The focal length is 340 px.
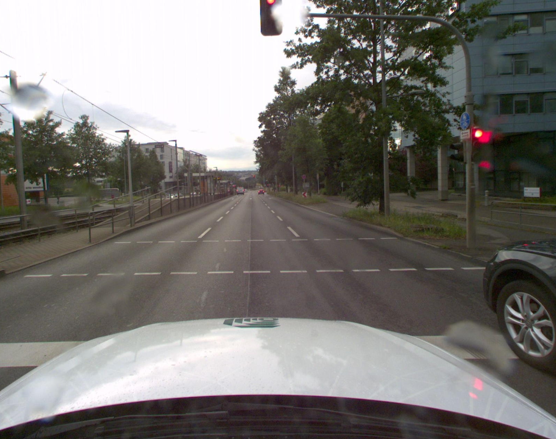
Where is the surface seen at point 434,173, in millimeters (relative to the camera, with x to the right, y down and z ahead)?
(24594, -7435, 56289)

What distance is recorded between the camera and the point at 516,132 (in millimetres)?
32833

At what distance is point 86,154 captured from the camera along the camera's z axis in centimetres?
4732

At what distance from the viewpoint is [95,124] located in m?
49.5

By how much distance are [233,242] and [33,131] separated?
41.4 metres

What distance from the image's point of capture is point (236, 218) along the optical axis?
18.9 metres

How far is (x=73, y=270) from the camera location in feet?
21.3

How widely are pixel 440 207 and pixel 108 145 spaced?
4708 centimetres

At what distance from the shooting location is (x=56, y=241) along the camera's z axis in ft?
34.4

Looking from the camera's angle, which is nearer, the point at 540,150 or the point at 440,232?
the point at 440,232

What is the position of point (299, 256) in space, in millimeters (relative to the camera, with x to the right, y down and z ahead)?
(447, 839, 8004)

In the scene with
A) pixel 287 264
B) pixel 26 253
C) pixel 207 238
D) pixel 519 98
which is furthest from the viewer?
pixel 519 98

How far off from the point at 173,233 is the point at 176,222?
4560 millimetres

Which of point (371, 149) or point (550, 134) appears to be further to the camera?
point (550, 134)

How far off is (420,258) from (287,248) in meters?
3.10

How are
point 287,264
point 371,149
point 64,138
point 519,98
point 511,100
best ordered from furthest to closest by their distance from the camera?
point 64,138 > point 511,100 > point 519,98 > point 371,149 > point 287,264

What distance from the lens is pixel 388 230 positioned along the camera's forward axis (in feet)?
40.3

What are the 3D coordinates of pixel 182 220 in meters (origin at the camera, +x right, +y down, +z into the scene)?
(-5.20, 0.05, 17.62)

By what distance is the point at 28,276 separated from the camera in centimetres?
610

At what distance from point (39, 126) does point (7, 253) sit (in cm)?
3710

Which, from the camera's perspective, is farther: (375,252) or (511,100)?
(511,100)

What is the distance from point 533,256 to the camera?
3.09m

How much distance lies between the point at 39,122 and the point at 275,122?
28.8 meters
